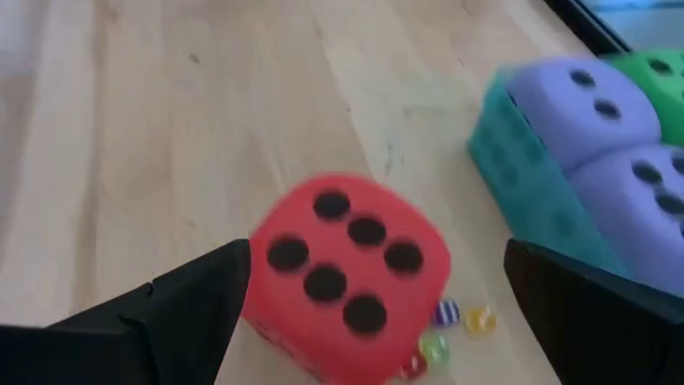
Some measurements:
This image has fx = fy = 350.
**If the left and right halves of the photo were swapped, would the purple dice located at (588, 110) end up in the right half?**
No

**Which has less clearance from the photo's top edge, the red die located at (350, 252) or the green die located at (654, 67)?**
The green die

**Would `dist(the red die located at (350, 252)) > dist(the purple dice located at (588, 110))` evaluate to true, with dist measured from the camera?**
No

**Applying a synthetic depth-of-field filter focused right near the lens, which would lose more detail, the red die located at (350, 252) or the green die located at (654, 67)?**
The green die

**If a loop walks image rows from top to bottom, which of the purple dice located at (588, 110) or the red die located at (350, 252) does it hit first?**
The purple dice

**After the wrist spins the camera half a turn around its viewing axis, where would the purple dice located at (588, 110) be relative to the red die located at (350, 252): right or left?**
Left

